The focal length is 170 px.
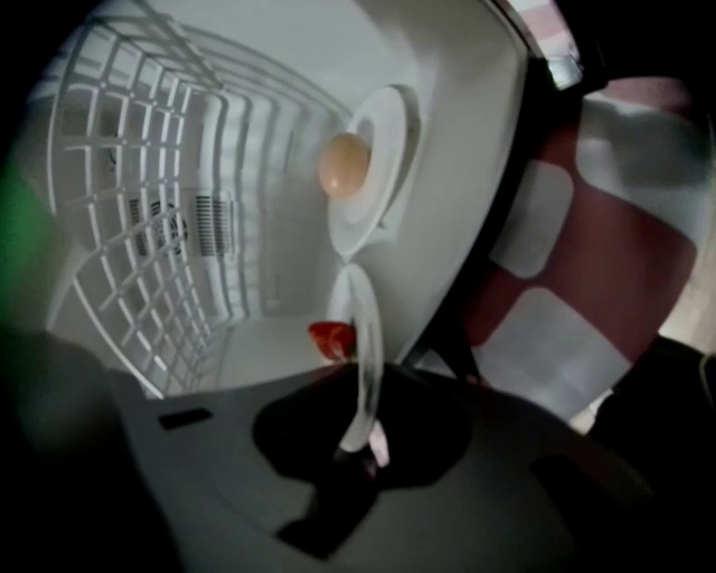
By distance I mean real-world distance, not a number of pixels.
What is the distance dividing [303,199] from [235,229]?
10.4cm

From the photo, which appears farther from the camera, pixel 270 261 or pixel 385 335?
pixel 270 261

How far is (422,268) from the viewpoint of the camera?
88 millimetres

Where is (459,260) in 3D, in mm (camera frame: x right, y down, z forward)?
(45, -11, 72)

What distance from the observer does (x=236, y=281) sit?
23.3cm

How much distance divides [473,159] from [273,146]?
0.21 metres

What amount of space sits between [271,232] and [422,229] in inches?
8.31

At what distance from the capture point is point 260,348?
0.792 feet

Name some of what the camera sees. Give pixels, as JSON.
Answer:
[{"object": "red strawberry", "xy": [329, 337]}]

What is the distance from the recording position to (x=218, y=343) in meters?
0.22

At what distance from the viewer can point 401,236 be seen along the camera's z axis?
3.92 inches

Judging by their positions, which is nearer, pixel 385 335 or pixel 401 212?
pixel 401 212

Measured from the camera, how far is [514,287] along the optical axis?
8.2cm

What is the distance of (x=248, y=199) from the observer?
181mm

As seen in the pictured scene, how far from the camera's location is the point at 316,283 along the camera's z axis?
0.951 ft

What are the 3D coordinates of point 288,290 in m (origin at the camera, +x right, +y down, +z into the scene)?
(-0.127, 0.012, 0.277)

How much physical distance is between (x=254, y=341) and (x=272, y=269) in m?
0.13
